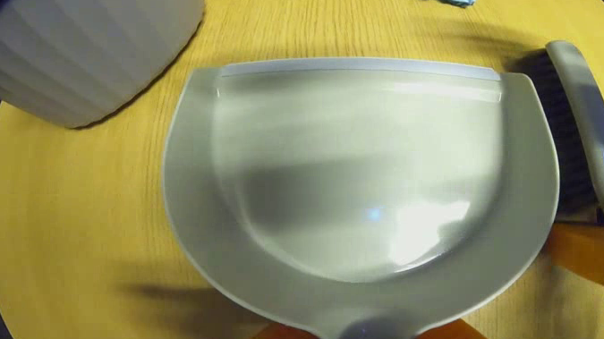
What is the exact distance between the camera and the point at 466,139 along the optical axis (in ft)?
0.427

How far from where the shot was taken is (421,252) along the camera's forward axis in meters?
0.123

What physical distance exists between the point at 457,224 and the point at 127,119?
0.226 meters

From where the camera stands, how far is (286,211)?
13.9 centimetres

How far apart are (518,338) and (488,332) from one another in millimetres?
30

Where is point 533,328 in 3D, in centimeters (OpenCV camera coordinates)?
(14.9, 12.2, 11.5)

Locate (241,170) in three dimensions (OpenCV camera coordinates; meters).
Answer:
(-0.032, 0.000, 0.146)

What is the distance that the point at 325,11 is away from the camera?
183 mm

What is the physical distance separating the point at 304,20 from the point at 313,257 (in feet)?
0.585

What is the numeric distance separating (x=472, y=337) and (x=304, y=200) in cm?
10.1

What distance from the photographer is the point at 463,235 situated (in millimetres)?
120

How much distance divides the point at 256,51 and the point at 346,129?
0.318 ft

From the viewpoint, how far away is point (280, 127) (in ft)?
0.478

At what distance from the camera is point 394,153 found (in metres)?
0.135

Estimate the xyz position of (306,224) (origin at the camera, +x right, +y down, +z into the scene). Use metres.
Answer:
(0.002, 0.030, 0.136)

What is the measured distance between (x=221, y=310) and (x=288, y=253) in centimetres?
6.2

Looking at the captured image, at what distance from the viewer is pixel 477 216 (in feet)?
0.398

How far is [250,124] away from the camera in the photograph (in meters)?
0.148
